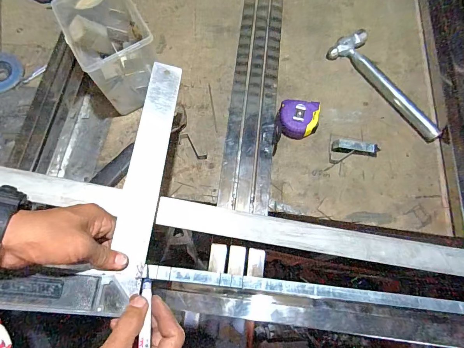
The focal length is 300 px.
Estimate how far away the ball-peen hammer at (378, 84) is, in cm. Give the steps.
Edges: (334, 44), (441, 134)
Real size across the view ~ 27.2 cm
Size in the image = sqrt((441 - 334)**2 + (134 - 44)**2) = 140 px
Distance = focal length * real size / size in the image = 300 * 27.2 / 140 = 58.3 cm
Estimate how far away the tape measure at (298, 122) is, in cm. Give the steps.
Edges: (276, 119), (319, 119)
Real size across the view ~ 8.1 cm
Size in the image = 319 - 276 = 43 px
Distance = focal length * real size / size in the image = 300 * 8.1 / 43 = 56.5 cm
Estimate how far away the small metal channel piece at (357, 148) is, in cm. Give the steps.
Edges: (331, 144), (379, 150)
Real size across the view ~ 8.8 cm
Size in the image = sqrt((379 - 331)**2 + (150 - 144)**2) = 48 px
Distance = focal length * real size / size in the image = 300 * 8.8 / 48 = 55.0 cm
